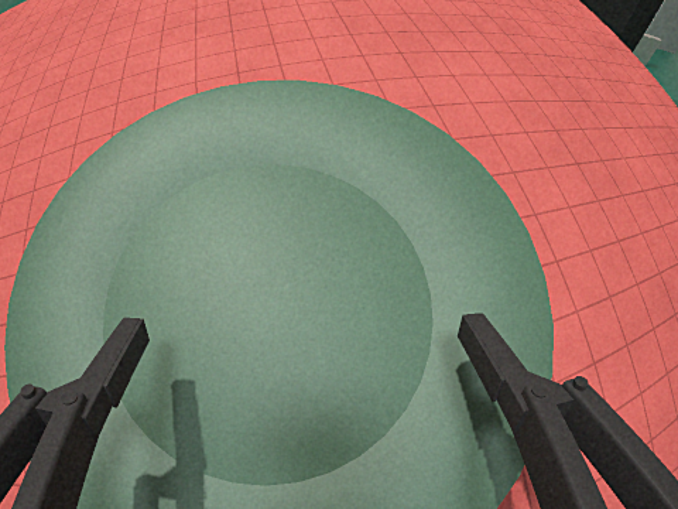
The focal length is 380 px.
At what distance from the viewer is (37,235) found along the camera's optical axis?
14.4 centimetres

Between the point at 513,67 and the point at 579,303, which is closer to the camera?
the point at 579,303

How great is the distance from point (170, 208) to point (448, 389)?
147 mm

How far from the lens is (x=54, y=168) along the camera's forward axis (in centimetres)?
17.8

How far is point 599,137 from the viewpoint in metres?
0.21

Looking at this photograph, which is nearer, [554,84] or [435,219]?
[435,219]

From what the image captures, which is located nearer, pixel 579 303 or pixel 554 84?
pixel 579 303

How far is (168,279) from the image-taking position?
0.15 m

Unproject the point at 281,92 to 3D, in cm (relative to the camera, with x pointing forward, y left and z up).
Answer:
(18.8, 3.0, 8.7)

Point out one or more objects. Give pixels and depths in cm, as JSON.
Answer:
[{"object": "plate", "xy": [284, 306], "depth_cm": 15.0}]

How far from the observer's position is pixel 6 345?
0.12 metres

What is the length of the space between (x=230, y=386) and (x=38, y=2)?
1.728ft

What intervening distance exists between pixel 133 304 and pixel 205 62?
168mm

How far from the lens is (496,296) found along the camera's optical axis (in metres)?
0.15

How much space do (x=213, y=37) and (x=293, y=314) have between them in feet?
0.70

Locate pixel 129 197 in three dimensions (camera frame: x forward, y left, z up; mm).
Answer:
(162, 102, 28)

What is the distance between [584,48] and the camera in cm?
27.0

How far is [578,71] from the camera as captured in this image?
249 mm
